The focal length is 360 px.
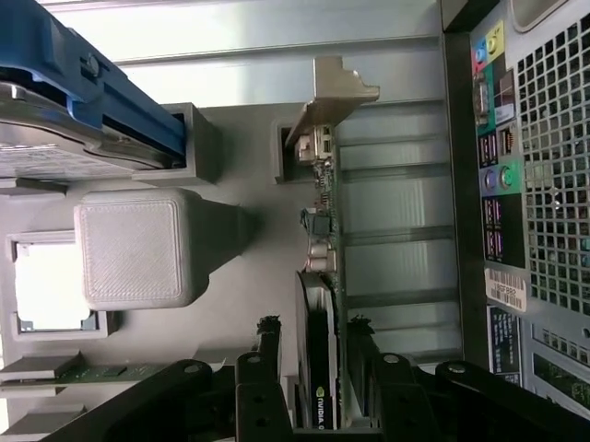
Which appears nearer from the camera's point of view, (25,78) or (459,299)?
(25,78)

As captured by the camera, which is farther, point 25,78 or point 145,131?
point 145,131

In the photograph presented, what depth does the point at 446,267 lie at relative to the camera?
22.7 centimetres

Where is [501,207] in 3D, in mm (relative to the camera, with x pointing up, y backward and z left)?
(10, -192, -110)

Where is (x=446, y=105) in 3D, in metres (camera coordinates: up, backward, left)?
(0.072, -0.216, -0.091)

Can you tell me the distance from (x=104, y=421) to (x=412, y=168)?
204 millimetres

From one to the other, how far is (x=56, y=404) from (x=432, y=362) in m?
0.24

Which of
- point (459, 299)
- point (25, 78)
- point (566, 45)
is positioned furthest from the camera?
point (459, 299)

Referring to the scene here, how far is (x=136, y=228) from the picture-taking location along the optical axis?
0.08m

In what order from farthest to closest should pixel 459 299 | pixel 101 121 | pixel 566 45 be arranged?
pixel 459 299 → pixel 566 45 → pixel 101 121

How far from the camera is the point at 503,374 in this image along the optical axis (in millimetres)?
214

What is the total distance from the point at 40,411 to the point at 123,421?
0.688ft

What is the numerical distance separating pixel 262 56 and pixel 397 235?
0.14m

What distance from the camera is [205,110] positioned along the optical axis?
0.22 metres

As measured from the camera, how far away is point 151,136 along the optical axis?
0.15m

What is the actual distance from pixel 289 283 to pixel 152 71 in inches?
6.30

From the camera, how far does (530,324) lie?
0.20m

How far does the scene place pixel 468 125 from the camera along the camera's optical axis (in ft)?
0.69

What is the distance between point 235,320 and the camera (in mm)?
227

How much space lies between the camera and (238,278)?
0.741 feet

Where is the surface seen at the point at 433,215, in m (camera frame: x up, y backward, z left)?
(0.006, -0.226, -0.087)

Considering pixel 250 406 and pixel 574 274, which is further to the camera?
pixel 574 274

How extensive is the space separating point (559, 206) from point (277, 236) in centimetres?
14.3
